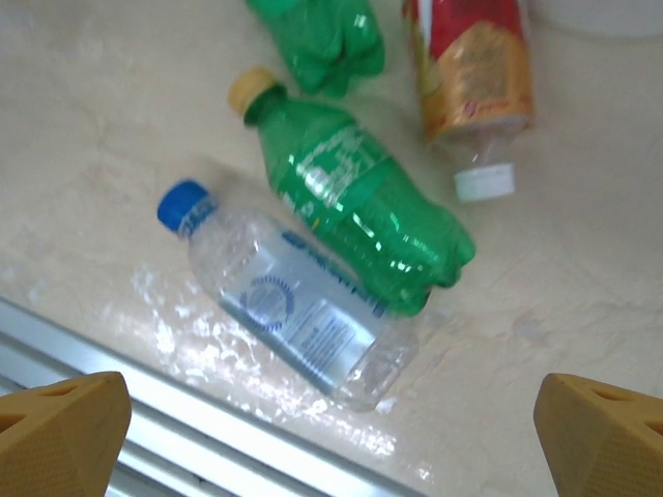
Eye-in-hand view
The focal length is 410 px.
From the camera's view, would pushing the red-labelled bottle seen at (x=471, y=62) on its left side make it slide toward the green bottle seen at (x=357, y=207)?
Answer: No
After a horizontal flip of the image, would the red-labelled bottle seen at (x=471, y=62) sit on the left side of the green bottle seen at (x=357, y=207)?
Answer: Yes
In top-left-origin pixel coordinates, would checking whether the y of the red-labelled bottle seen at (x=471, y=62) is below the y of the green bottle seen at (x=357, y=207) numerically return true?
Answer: Yes
